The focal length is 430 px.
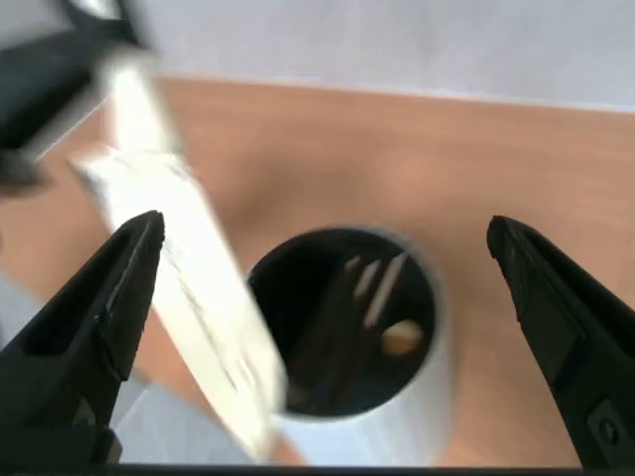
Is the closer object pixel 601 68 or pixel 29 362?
pixel 29 362

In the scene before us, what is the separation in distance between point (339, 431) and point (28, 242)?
0.796 m

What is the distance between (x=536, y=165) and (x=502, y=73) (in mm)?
142

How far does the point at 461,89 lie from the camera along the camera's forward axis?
0.661m

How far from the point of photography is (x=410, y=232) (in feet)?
1.833

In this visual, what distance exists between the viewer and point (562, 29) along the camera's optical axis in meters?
0.535

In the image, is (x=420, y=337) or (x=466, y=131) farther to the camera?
(x=466, y=131)

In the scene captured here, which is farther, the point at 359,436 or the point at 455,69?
the point at 455,69

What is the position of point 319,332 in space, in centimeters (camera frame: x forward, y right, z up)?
(28.1, 0.1, -6.1)

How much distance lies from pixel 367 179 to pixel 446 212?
136 millimetres

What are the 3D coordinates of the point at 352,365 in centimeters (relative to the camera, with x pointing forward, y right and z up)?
(26.1, 2.1, -7.7)

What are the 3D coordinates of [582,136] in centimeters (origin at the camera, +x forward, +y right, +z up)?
(57.9, 34.5, 13.2)

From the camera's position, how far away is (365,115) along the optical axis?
0.739m

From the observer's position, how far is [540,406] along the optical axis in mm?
394

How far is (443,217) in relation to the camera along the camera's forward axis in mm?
564

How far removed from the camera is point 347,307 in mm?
287

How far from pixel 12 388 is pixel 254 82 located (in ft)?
2.907

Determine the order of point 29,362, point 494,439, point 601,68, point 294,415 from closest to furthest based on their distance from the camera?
point 29,362 → point 294,415 → point 494,439 → point 601,68

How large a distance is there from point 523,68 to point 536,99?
5.1 centimetres

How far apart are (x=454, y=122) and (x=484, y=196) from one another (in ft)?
0.522

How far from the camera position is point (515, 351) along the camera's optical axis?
43.3cm

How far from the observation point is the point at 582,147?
57.0 cm

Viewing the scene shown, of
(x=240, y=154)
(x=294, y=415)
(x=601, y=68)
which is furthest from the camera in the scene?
(x=240, y=154)
